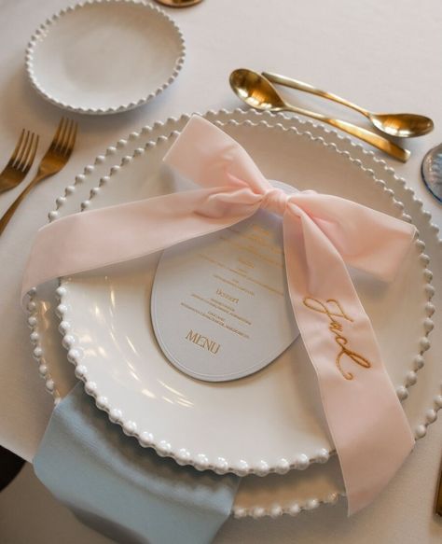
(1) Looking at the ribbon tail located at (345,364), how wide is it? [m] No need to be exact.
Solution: Looks like 0.04 meters.
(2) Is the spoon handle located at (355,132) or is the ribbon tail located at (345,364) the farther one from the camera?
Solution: The spoon handle is further away.
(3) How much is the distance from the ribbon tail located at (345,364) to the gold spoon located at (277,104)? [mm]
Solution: Looks like 262 millimeters.
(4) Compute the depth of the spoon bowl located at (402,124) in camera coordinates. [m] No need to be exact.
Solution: The spoon bowl located at (402,124) sits about 0.65 meters away.
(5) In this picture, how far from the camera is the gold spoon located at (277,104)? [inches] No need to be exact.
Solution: It's 26 inches away.
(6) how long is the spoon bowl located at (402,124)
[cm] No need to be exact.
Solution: I'd say 5 centimeters.
